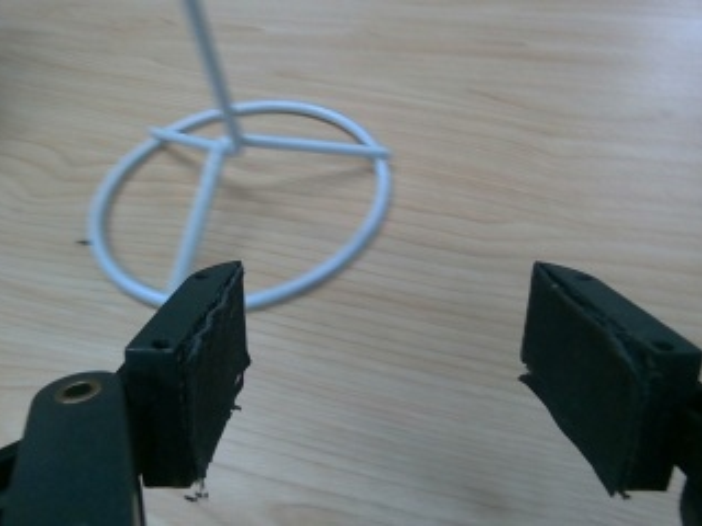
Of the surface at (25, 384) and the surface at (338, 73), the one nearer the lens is the surface at (25, 384).
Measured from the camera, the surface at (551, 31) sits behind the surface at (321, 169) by 6.9 cm.
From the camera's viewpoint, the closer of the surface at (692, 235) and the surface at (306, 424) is the surface at (306, 424).
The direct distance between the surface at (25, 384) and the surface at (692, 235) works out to 25.2 cm.
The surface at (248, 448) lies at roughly 14.5 cm from the camera.
